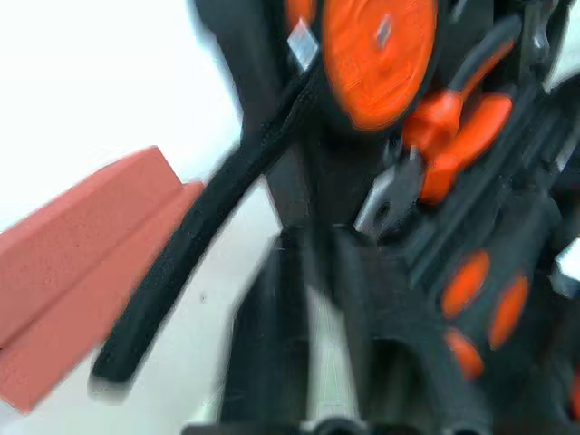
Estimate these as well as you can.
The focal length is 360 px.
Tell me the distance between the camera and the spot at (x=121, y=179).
~28.0 centimeters

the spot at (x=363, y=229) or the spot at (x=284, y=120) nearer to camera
The spot at (x=284, y=120)

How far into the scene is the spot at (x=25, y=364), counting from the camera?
~23.7 centimeters

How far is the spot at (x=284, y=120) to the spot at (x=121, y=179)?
~24.7 centimeters

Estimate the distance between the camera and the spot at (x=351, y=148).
~9.2 centimeters

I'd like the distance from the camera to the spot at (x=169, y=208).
~30.7 centimeters

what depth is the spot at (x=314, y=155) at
~8.3 centimeters

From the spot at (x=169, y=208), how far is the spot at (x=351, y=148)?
~24.6 centimeters

